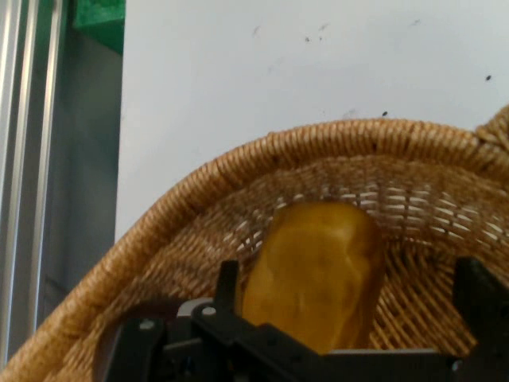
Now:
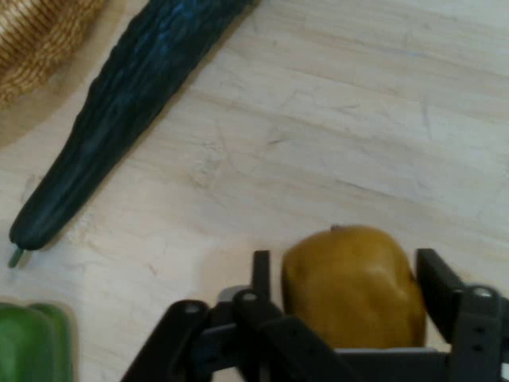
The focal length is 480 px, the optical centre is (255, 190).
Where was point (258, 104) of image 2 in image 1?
out of view
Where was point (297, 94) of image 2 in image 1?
out of view
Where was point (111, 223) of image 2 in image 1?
out of view
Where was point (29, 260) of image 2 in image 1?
out of view
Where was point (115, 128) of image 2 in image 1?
out of view
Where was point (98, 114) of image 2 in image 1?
out of view
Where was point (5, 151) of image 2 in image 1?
out of view
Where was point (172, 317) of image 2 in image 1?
on the gripper
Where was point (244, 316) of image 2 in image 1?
on the gripper
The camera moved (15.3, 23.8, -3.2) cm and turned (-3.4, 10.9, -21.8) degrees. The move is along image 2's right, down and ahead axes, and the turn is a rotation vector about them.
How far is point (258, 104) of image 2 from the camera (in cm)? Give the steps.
Match in image 1: out of view, so can't triangulate
Depth ~ 25.0 cm
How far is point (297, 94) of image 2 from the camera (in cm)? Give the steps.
Match in image 1: out of view, so can't triangulate
Depth ~ 24.8 cm
